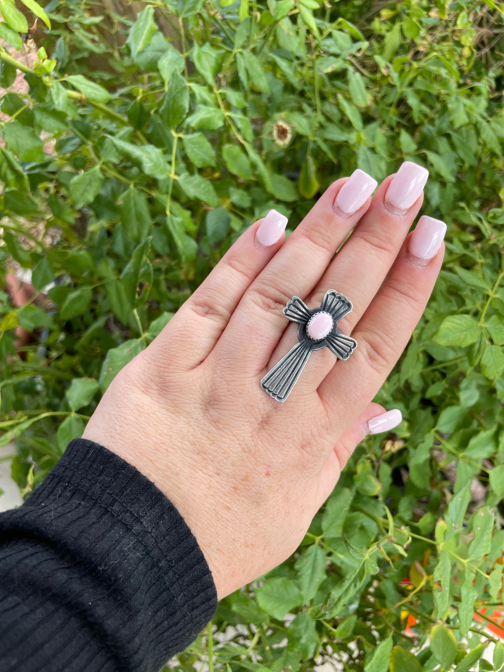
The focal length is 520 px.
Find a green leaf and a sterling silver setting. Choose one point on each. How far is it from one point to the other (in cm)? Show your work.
Green leaf: at (467, 603), depth: about 23.3 cm
Sterling silver setting: at (306, 343), depth: about 22.4 cm
Offset in the image plane: about 13.6 cm
Depth offset = 23.3 - 22.4 = 0.9 cm
Straight-line distance = sqrt(offset in the image plane^2 + depth offset^2) = sqrt(13.6^2 + 0.9^2) = 13.6 cm
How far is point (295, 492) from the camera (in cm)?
22.8
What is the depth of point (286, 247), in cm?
23.9
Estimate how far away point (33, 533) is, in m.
0.19
